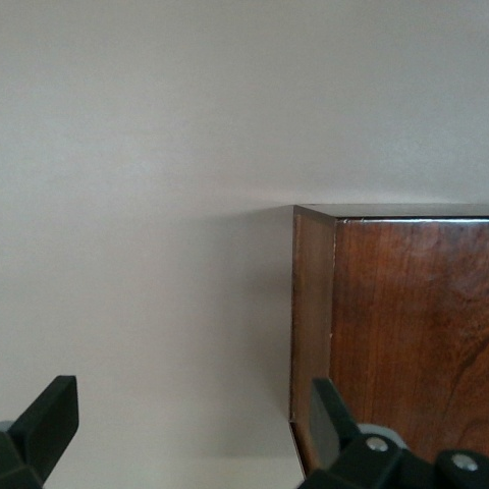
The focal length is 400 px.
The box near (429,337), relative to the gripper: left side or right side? I'd say right.
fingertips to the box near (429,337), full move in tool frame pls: You'd move 21.5 cm to the right, 4.3 cm down and 21.4 cm forward.
